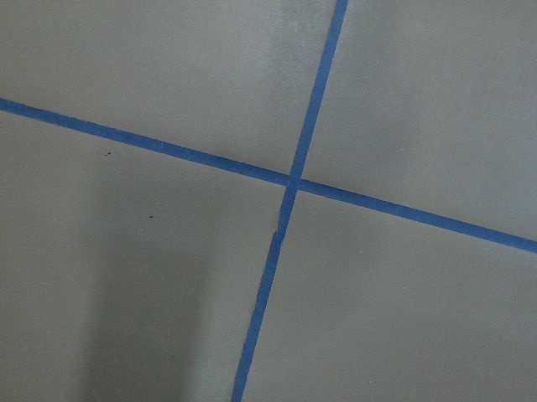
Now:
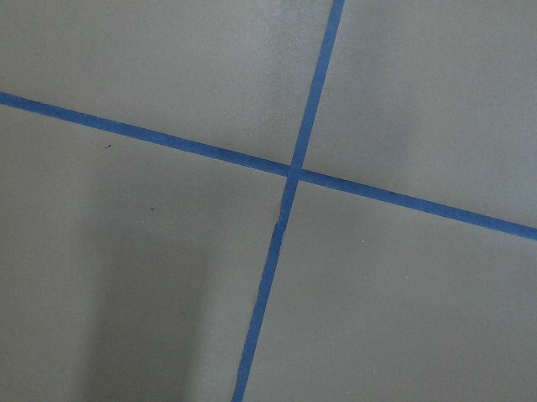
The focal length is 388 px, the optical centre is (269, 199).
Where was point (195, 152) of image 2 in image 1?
[194, 160]
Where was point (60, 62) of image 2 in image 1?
[61, 69]
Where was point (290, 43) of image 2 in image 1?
[291, 53]
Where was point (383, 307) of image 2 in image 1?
[380, 317]
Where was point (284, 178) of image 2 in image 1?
[283, 188]
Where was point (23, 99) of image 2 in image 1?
[23, 105]
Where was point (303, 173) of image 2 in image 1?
[302, 183]
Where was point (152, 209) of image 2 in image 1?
[151, 217]
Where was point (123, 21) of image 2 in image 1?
[124, 29]
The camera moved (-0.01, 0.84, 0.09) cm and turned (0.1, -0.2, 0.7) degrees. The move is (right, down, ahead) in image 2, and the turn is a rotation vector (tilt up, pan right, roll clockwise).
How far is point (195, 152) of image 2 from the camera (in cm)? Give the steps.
Same point in image 1: (194, 160)
Lens distortion: small
Corrected for the turn = (194, 160) rotated by (-0.1, 0.2, -0.7) degrees = (195, 162)
Shift in y = 162 - 152 = 10 px
Pixels from centre = 162 - 199 = -37 px
Depth = (focal length × move down - pixels from centre × move ahead) / shift = (388 × 0.84 - (-37) × 0.09) / 10 = (325.92 - (-3.33)) / 10 = 329.25 / 10 = 32.9 cm
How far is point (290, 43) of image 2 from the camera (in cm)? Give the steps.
Same point in image 1: (291, 53)
Lens distortion: small
Corrected for the turn = (291, 53) rotated by (-0.1, 0.2, -0.7) degrees = (291, 53)
Shift in y = 53 - 43 = 10 px
Pixels from centre = 53 - 199 = -146 px
Depth = (focal length × move down - pixels from centre × move ahead) / shift = (388 × 0.84 - (-146) × 0.09) / 10 = (325.92 - (-13.14)) / 10 = 339.06 / 10 = 33.9 cm
